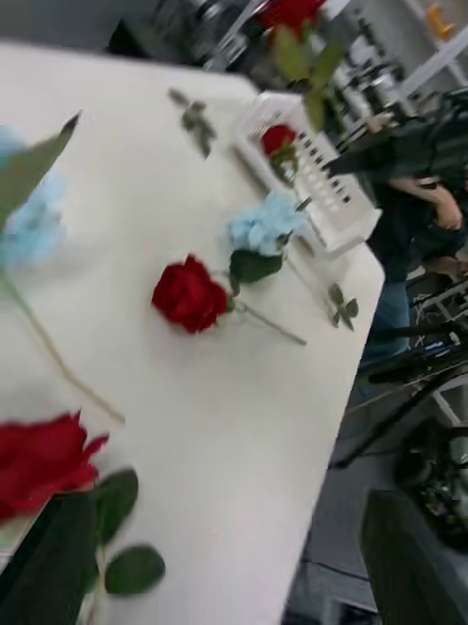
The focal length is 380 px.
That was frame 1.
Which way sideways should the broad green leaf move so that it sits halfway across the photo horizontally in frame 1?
right
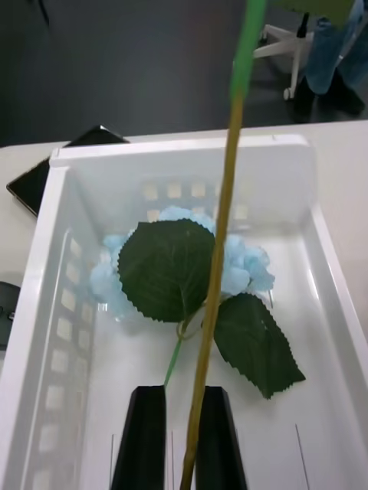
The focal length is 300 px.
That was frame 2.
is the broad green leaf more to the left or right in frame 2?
right
